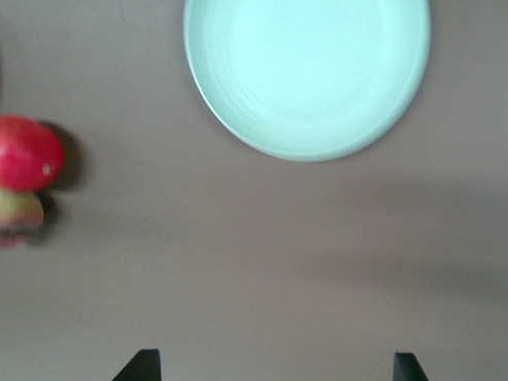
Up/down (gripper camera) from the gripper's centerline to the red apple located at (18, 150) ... up
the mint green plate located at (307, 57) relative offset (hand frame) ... right: 0.6 inches; up: 7.4 inches; forward: 9.9 inches
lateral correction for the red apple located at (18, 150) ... left
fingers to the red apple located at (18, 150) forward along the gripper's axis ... 9.4 inches
